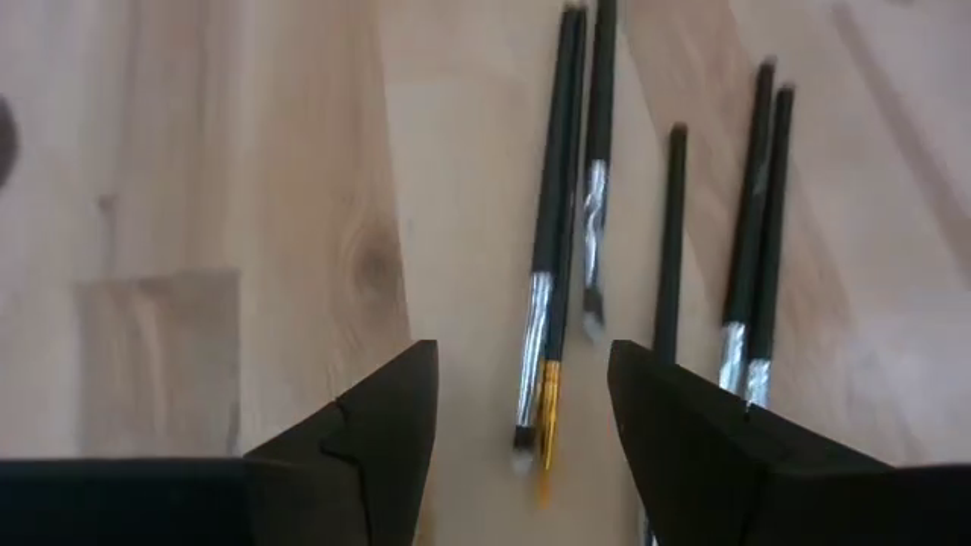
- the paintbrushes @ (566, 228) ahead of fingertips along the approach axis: 1.8 in.
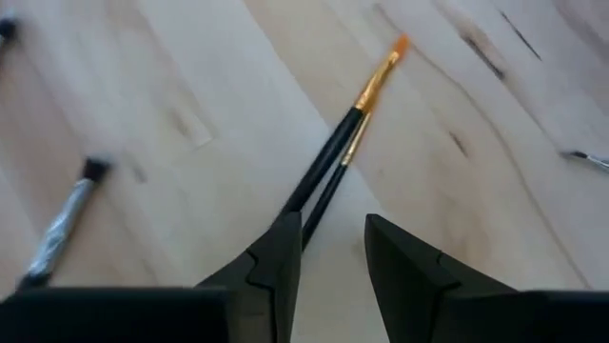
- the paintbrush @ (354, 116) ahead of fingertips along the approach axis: 1.6 in.
